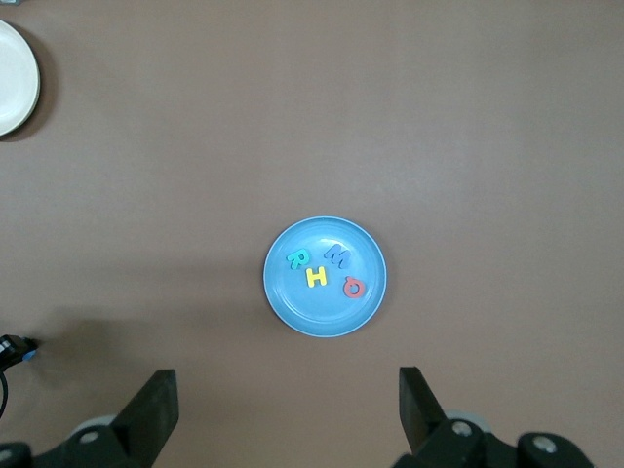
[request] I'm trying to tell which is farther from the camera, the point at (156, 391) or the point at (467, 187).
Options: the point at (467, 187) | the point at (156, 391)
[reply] the point at (467, 187)
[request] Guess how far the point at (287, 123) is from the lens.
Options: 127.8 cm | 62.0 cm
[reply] 62.0 cm
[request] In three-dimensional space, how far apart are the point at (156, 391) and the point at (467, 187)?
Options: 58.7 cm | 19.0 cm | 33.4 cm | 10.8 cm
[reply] 58.7 cm
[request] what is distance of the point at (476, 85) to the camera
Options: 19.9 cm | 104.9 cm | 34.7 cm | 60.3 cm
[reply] 60.3 cm
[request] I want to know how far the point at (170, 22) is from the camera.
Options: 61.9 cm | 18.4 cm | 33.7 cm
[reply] 61.9 cm
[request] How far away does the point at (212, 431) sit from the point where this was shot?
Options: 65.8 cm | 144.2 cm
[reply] 65.8 cm
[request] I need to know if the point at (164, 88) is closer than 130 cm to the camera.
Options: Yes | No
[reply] Yes
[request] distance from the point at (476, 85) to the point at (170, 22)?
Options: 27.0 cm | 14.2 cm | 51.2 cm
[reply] 51.2 cm
